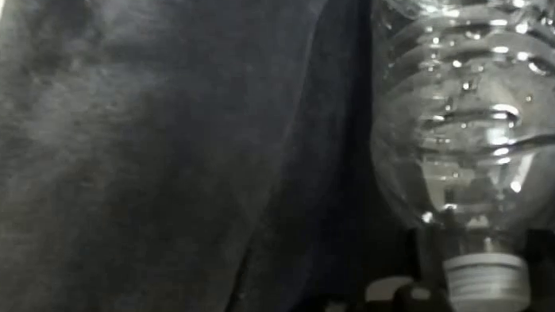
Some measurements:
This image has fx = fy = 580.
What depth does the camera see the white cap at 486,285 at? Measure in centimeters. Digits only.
14.4
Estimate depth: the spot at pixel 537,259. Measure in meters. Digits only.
0.143
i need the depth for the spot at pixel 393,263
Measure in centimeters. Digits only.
19.4
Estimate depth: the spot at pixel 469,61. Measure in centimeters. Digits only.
16.0
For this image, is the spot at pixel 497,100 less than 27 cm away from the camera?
Yes
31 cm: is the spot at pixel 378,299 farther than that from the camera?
No
